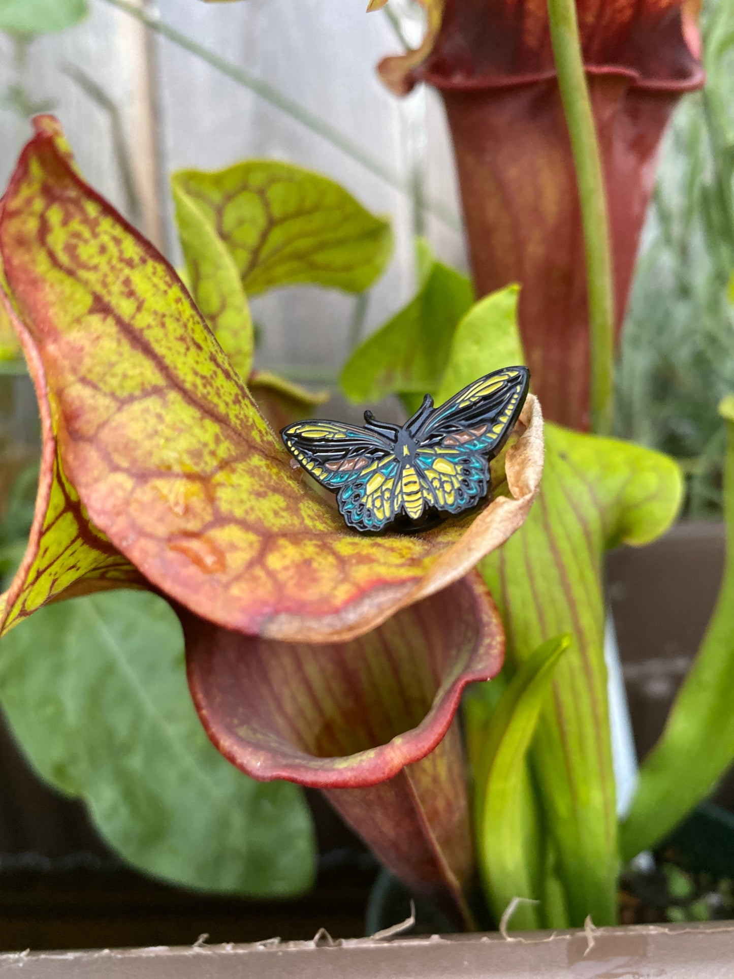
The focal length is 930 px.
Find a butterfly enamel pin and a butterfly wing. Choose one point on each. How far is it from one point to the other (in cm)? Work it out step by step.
Butterfly enamel pin: at (414, 455), depth ≈ 13.5 cm
Butterfly wing: at (336, 450), depth ≈ 13.8 cm
Offset in the image plane ≈ 1.2 cm
Depth offset = 13.8 - 13.5 = 0.3 cm
Total distance = sqrt(offset in the image plane^2 + depth offset^2) = sqrt(1.2^2 + 0.3^2) = 1.2 cm
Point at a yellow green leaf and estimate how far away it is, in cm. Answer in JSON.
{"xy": [572, 604], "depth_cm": 17.2}
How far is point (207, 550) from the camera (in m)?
0.111
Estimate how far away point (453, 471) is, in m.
0.127
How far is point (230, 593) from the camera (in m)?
0.108
